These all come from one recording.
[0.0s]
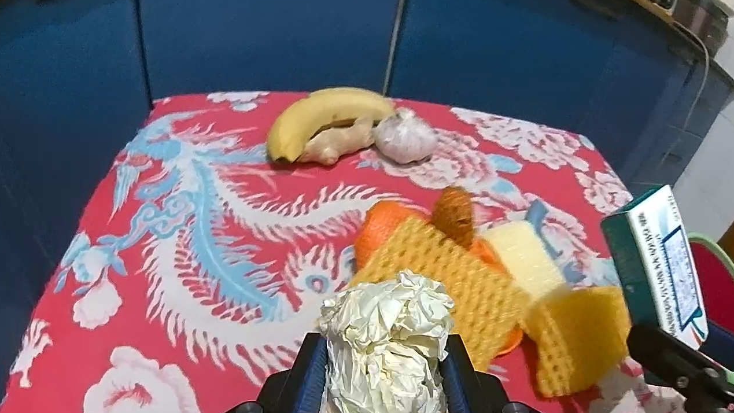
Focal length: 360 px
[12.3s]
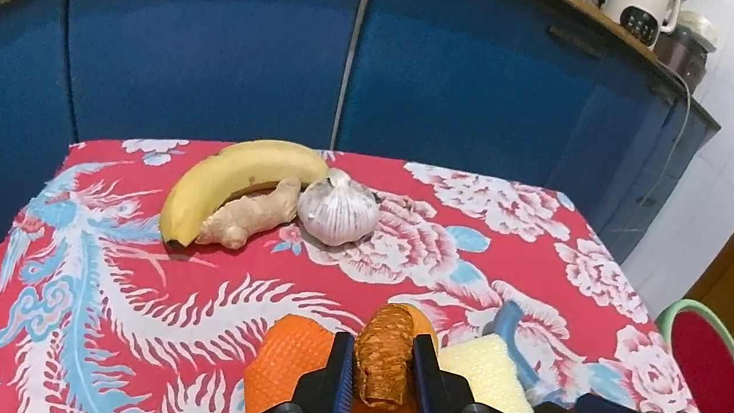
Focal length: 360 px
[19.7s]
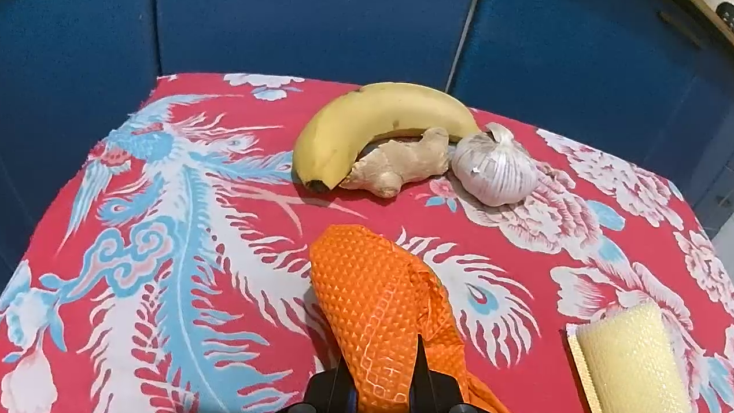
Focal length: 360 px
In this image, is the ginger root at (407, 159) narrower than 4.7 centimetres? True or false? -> True.
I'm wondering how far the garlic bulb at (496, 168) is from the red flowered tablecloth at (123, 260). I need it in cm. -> Straight line: 20.6 centimetres.
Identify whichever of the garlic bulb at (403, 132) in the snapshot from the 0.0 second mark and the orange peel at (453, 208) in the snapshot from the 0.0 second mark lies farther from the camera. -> Probably the garlic bulb.
